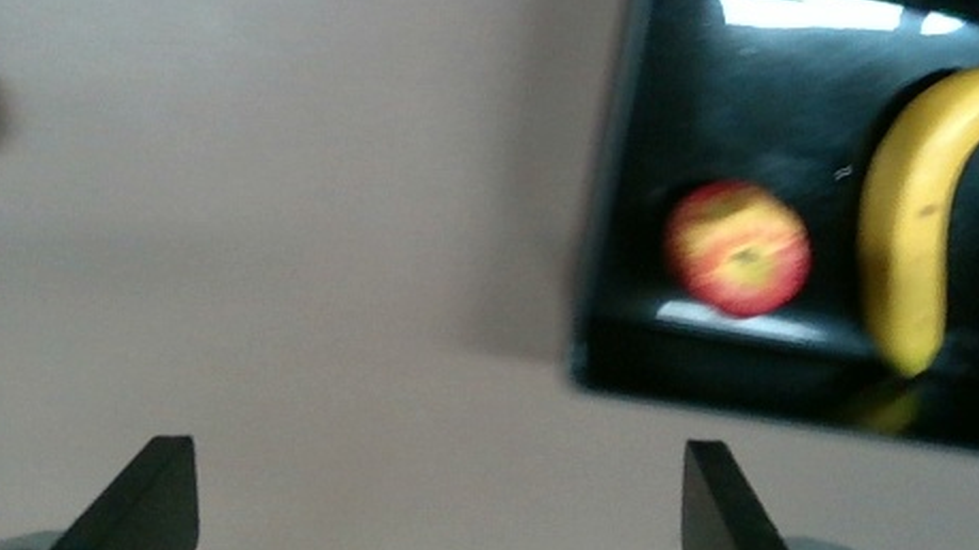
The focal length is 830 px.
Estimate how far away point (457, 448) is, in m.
0.523
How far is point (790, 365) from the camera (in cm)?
49.3
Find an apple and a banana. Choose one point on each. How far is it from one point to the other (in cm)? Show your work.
Apple: at (736, 248), depth ≈ 43.4 cm
Banana: at (918, 163), depth ≈ 45.4 cm
Gap across the image ≈ 11.6 cm
Depth gap = 45.4 - 43.4 = 2.0 cm
Distance = √(gap across the image² + depth gap²) = √(11.6² + 2.0²) = 11.8 cm
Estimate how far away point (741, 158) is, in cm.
49.3
